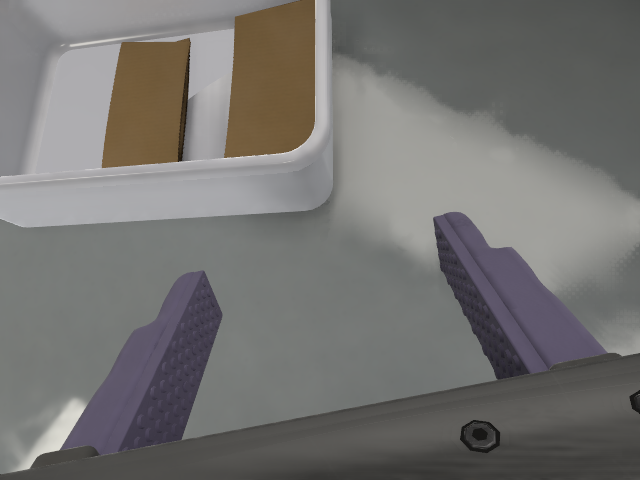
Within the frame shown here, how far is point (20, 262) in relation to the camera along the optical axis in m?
0.311

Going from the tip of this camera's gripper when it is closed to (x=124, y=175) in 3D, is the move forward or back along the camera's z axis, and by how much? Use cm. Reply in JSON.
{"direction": "forward", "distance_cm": 5.9}

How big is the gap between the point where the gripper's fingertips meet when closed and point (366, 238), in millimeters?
125

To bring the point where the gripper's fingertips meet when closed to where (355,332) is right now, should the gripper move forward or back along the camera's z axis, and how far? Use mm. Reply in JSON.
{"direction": "forward", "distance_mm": 106}

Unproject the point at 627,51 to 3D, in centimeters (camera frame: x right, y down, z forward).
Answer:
(19.6, -12.0, 28.0)

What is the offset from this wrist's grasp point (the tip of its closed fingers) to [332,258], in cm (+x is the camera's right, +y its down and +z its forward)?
(0.7, 0.2, 12.1)

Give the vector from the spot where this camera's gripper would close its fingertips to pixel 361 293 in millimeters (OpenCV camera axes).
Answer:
(24, 22, 112)

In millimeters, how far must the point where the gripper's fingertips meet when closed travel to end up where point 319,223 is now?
131

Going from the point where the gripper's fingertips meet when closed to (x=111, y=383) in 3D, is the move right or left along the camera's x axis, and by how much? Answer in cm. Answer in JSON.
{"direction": "left", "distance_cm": 5.1}

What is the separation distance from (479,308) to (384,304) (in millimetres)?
159

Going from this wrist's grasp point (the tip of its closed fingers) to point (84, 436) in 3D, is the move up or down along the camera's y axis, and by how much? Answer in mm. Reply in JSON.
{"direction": "down", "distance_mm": 31}

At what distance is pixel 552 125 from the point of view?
0.899 feet

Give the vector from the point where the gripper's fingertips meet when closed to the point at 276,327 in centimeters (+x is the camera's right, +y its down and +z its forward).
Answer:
(-2.7, 4.3, 11.4)

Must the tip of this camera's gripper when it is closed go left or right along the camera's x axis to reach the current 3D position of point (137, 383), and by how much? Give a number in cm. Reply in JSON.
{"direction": "left", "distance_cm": 4.4}

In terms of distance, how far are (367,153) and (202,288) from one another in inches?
6.91

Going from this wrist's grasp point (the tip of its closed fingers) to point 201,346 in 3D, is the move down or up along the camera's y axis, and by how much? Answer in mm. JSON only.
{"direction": "down", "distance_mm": 23}

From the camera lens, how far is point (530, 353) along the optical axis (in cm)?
8.2

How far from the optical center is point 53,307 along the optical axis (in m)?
0.297

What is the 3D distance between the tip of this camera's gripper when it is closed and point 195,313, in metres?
0.045

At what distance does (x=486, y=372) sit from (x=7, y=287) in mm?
319
